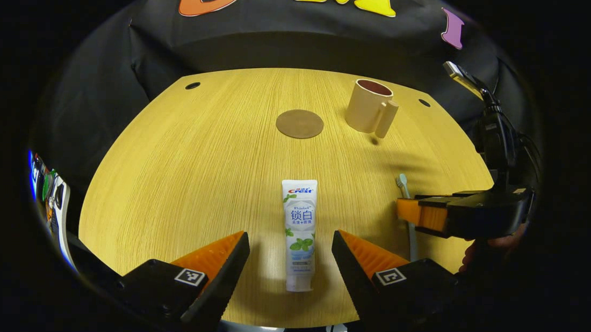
Query: Need to know the nearer one: the table at column 176, row 184 or the toothpaste at column 300, row 235. Answer in a sentence.
Result: The toothpaste is the nearer one.
Query: Pixel column 239, row 245 and the toothbrush at column 412, row 244: which of them is farther from the lens? Answer in a sentence.
Result: The toothbrush at column 412, row 244 is further.
Query: Range to the cup at column 370, row 106? Round it. Answer in a sentence.
Result: Its depth is about 26 cm.
